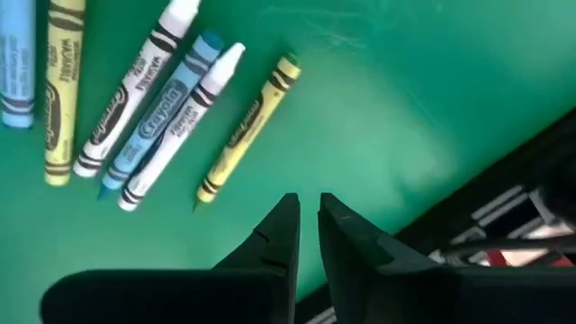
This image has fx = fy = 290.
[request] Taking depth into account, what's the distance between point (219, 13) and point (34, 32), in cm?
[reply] Close to 5.7 cm.
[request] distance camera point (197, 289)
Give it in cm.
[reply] Estimated at 3.4 cm.
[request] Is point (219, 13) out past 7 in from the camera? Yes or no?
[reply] No.
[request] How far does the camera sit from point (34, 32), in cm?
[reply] About 9.0 cm.
